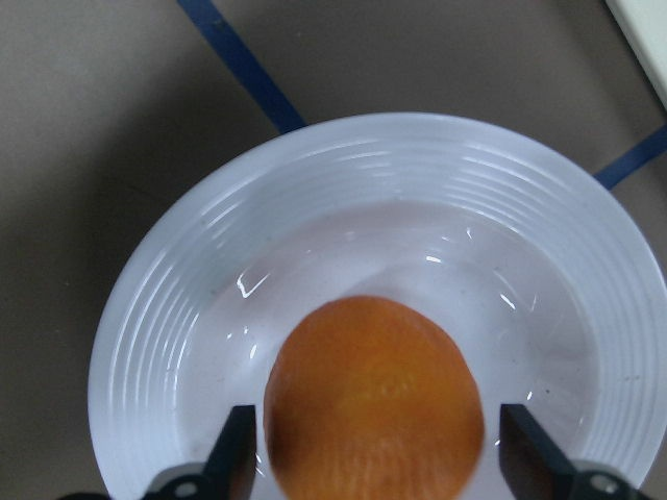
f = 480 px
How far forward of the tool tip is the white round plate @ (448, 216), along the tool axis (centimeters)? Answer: 2.5
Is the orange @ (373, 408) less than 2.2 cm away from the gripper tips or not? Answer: nope
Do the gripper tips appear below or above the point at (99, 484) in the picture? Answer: above
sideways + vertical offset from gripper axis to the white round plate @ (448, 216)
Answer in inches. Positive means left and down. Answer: (-1.1, -2.7)
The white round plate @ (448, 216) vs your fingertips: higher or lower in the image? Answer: higher
